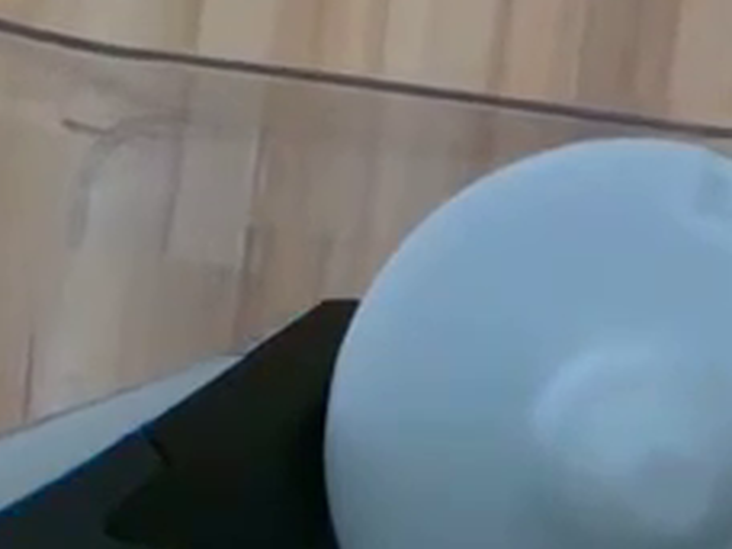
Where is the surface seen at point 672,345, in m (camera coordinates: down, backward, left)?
(0.005, -0.076, -0.023)

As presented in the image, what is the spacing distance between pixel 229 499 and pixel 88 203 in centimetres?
26.8

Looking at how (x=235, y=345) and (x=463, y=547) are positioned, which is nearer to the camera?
(x=463, y=547)

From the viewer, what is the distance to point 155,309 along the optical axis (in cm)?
32.5

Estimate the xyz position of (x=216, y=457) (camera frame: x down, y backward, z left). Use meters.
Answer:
(0.012, -0.074, 0.010)

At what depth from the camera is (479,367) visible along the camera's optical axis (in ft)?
0.257

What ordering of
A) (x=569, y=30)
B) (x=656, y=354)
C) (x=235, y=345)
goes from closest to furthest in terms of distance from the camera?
1. (x=656, y=354)
2. (x=569, y=30)
3. (x=235, y=345)

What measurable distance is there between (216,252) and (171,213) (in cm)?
1.8

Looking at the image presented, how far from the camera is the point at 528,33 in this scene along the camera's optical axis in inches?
11.73

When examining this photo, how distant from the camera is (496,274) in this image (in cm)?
8.0

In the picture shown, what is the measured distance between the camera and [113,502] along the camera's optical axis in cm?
6.8

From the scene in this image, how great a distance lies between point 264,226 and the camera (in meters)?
0.317

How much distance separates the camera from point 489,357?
0.078 meters

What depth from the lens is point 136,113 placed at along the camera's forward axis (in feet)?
1.062

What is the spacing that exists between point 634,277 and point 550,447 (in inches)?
0.56

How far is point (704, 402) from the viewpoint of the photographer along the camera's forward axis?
7.4cm

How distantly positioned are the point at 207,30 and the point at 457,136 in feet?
0.272

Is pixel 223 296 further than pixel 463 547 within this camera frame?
Yes

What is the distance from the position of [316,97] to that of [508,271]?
0.240 metres

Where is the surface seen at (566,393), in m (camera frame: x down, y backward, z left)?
(0.009, -0.076, -0.015)

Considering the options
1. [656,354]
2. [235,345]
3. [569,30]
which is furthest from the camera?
[235,345]

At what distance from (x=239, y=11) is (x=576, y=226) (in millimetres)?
254

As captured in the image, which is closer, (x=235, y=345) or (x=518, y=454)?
(x=518, y=454)
